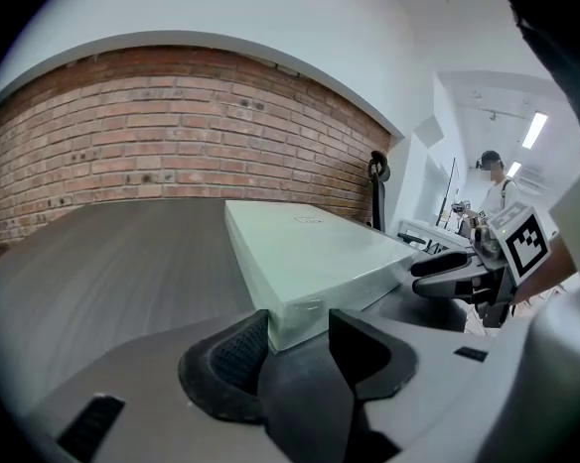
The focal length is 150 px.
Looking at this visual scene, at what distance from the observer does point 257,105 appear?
56.8 centimetres

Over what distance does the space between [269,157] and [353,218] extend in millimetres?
779

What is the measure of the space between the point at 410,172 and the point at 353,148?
57.1cm

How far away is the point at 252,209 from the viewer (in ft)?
0.752

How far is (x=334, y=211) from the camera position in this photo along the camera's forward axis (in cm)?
99.9

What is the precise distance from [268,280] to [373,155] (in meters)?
1.010

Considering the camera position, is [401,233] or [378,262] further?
[401,233]

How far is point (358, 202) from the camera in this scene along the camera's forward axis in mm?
1081

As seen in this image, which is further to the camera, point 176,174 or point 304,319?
point 176,174

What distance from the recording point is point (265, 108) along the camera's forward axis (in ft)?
1.926

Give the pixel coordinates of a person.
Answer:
(498, 180)

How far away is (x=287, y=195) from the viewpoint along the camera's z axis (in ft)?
2.640

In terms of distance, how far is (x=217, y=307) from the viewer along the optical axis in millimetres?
134

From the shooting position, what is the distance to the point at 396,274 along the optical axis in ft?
0.490

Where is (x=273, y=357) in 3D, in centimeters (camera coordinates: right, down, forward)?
(-1.6, 10.8, 10.6)

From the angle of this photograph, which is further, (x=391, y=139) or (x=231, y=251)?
(x=391, y=139)

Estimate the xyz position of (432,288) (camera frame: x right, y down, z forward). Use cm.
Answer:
(16.8, 6.7, 12.7)

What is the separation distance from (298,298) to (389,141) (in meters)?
1.476
